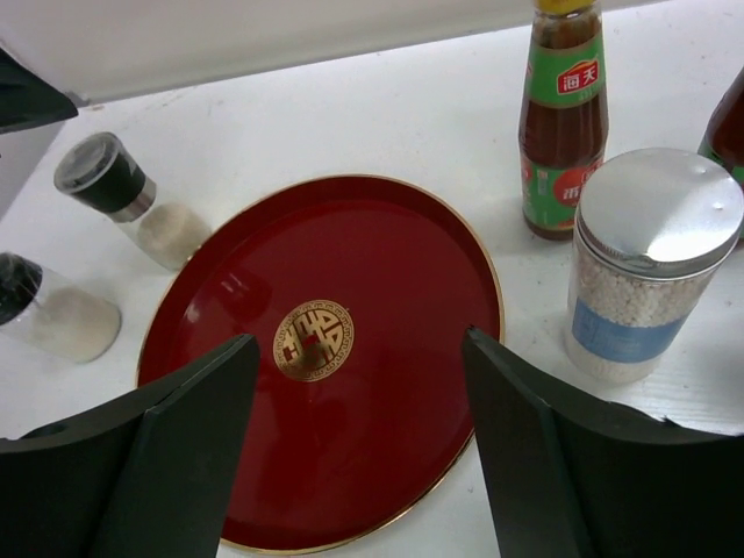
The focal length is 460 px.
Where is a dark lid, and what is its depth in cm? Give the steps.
Location: (97, 173)
Opposite edges: (72, 148), (128, 204)
Span in pixels = sqrt((128 - 72)**2 + (204 - 148)**2) = 79 px
Real span ~ 6.6 cm
Distance from the camera = focal length * real span / span in pixels = 460 * 6.6 / 79 = 38.4 cm
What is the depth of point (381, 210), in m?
0.41
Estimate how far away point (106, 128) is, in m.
0.65
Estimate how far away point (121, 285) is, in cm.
47.7
